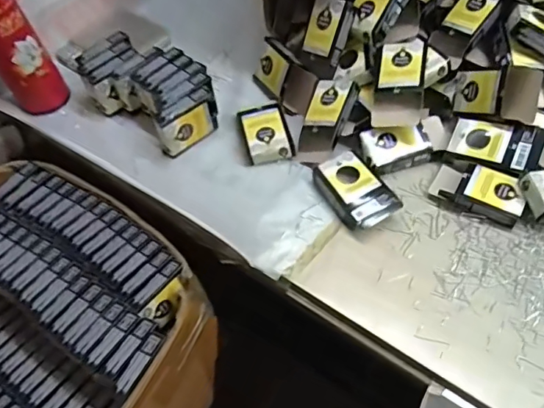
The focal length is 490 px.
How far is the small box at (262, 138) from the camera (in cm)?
58.5
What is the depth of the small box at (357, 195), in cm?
53.6
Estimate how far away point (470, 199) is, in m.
0.515
